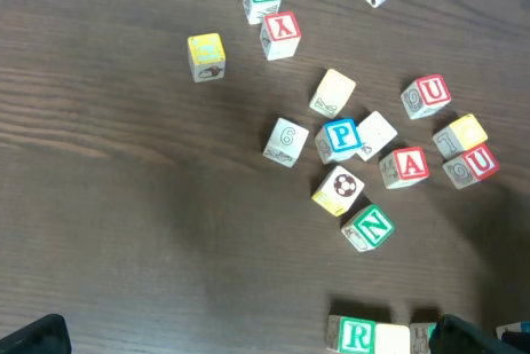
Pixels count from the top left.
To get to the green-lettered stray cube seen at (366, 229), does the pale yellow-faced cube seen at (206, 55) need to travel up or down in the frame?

down

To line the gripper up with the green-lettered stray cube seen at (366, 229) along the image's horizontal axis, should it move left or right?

right

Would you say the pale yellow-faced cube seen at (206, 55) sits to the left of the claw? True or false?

true

